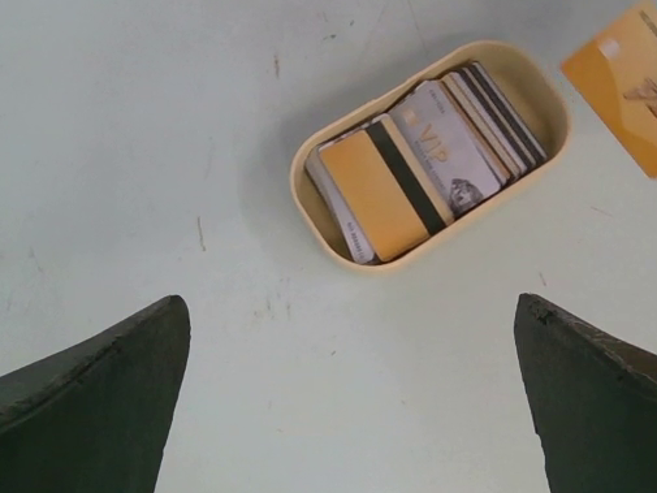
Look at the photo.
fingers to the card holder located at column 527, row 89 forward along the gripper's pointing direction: 25.2 centimeters
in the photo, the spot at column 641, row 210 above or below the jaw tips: above
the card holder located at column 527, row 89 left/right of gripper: right
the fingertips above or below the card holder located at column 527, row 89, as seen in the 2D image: below
